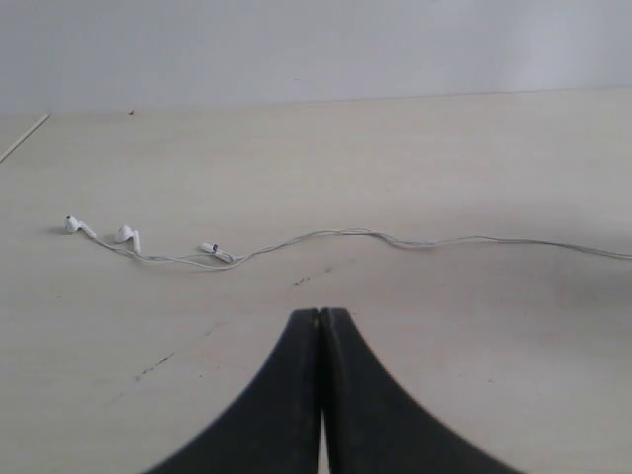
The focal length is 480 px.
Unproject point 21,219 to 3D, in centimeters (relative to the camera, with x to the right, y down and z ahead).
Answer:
(-29.2, 0.4, 48.9)

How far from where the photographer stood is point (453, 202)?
468 millimetres

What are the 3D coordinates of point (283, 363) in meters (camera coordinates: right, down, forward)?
(-0.006, 0.027, 0.089)

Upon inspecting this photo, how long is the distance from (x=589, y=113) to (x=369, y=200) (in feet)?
1.09

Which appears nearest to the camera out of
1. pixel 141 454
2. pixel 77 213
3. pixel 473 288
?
pixel 141 454

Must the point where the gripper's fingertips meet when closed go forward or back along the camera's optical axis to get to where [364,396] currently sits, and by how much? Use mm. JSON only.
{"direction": "back", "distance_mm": 42}

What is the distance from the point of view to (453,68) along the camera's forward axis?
654mm

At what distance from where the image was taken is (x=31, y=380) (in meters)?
0.33

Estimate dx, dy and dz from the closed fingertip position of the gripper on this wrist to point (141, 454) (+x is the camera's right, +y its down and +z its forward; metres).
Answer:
(-0.101, 0.106, 0.164)

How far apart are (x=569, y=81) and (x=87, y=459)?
2.266ft

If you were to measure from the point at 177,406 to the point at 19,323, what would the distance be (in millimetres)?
158

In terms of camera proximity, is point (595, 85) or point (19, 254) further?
point (595, 85)

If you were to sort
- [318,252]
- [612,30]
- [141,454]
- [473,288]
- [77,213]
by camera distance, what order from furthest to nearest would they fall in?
[612,30] → [77,213] → [318,252] → [473,288] → [141,454]

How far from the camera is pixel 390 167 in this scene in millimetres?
530

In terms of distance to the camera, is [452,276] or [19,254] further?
[19,254]

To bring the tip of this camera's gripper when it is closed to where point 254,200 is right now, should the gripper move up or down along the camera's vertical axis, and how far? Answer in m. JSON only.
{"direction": "up", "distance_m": 0.046}

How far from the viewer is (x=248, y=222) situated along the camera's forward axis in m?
0.46

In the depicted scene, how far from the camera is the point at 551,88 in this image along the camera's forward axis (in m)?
0.67

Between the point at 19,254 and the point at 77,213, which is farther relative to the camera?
the point at 77,213

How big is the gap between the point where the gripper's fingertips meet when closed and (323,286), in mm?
266

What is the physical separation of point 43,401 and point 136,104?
1.536 ft

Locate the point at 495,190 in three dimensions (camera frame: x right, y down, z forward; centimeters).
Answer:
(17.9, -2.5, 48.3)

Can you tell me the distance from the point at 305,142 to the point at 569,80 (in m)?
0.38

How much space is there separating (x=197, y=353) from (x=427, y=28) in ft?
1.61

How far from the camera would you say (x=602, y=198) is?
459 millimetres

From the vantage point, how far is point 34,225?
47.8 centimetres

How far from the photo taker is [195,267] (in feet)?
1.36
